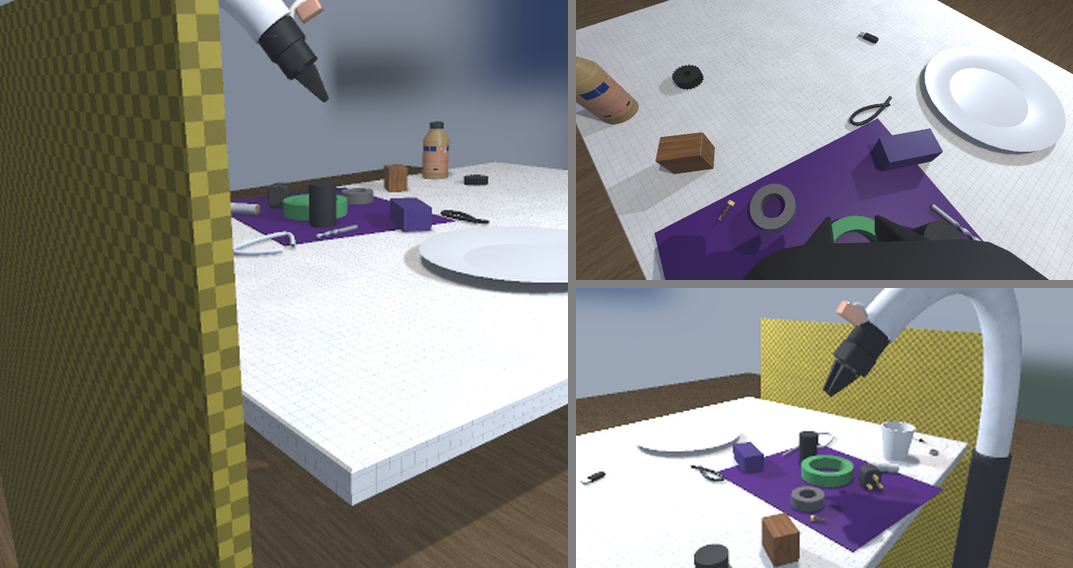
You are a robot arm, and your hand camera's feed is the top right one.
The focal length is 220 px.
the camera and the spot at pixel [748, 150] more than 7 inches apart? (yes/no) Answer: Yes.
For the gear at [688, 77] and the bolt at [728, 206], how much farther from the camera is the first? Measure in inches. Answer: 3.9 inches.
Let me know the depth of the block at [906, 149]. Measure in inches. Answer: 12.7 inches.
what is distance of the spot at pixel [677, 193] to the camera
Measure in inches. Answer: 12.1 inches.
